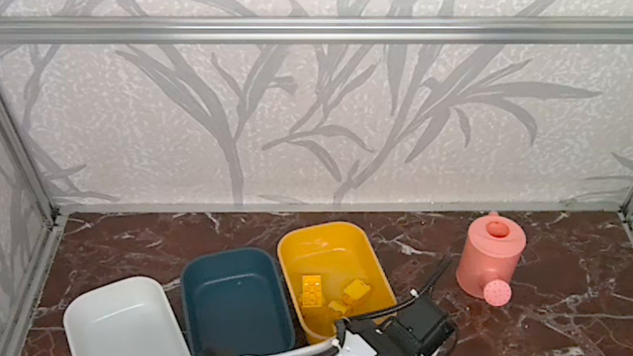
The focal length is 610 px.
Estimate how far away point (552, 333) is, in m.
1.050
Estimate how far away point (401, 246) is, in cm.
117.5
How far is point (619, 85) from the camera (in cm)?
106.7
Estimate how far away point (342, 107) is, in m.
1.101
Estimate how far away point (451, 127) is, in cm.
113.8
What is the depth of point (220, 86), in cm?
106.4
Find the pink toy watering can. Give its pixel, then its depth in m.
(494, 241), 1.022 m
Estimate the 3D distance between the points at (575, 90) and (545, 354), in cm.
46.3
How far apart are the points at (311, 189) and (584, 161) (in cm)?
53.7
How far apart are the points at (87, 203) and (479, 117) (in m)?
0.798
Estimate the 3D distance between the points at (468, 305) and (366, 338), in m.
0.442
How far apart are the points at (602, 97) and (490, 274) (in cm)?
38.5
